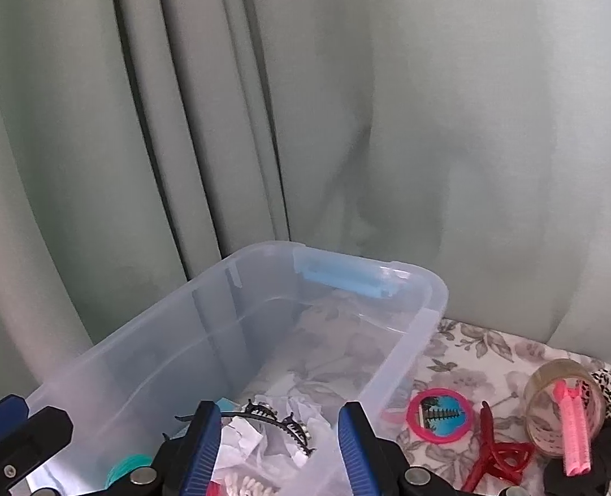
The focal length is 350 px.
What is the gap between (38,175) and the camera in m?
0.241

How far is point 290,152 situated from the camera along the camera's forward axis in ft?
1.370

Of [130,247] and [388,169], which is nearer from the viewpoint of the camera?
[130,247]

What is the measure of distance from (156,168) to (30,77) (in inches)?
6.60

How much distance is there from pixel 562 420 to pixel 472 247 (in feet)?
0.710

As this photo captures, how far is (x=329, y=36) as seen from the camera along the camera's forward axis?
0.329 meters

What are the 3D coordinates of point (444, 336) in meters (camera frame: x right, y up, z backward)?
(0.185, -0.109, -0.422)

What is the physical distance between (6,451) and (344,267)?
272 mm

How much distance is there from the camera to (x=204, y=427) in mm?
88

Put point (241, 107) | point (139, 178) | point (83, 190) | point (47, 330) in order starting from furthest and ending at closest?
1. point (241, 107)
2. point (139, 178)
3. point (83, 190)
4. point (47, 330)

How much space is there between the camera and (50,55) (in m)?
0.208

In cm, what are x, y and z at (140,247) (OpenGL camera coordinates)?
(-16.6, 0.6, -32.5)

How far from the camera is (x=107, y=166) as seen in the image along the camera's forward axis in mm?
280

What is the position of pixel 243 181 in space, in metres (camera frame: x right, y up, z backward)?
(-0.069, 0.078, -0.391)

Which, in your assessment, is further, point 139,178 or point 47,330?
point 139,178

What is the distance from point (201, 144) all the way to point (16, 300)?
0.803 ft

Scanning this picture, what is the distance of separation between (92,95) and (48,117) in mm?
44

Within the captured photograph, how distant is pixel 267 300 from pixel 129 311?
0.151 meters

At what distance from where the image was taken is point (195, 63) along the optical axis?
0.318 meters

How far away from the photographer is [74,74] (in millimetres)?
230

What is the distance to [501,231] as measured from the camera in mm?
347

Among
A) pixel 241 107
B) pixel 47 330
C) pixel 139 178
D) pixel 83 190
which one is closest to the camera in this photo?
pixel 47 330

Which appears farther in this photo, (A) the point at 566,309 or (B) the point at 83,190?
(A) the point at 566,309
